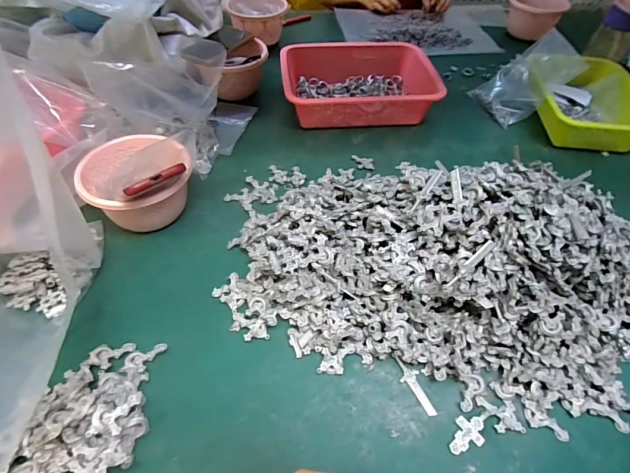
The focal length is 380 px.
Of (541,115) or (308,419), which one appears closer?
(308,419)

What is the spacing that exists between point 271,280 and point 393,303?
15.7 centimetres

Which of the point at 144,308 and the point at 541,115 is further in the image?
the point at 541,115

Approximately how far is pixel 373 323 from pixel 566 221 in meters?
0.25

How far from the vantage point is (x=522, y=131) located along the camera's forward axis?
2.547 feet

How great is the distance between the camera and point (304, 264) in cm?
47.5

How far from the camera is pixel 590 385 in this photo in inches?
16.36

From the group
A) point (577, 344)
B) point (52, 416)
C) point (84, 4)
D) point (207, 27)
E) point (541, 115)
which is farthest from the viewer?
point (207, 27)

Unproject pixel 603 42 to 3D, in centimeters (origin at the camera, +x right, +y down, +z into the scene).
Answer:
(64.9, -43.5, 85.0)

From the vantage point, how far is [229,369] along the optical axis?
1.421 feet

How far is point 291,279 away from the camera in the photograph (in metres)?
0.47

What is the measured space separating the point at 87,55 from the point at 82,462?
0.65 meters

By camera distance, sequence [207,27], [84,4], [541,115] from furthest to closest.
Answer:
[207,27] > [541,115] > [84,4]

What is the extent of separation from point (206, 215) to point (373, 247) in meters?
0.28

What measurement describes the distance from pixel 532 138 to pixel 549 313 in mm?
469

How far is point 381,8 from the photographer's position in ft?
3.71

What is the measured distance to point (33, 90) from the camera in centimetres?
53.6

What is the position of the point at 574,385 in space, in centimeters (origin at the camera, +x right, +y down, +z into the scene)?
(28.7, 16.4, 41.7)

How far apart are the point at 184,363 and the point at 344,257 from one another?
22.4cm

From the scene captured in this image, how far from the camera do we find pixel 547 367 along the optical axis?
0.43m

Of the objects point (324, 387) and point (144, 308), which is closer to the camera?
point (324, 387)

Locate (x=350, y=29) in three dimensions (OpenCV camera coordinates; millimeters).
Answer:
(101, -593, 1084)

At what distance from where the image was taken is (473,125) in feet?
2.61
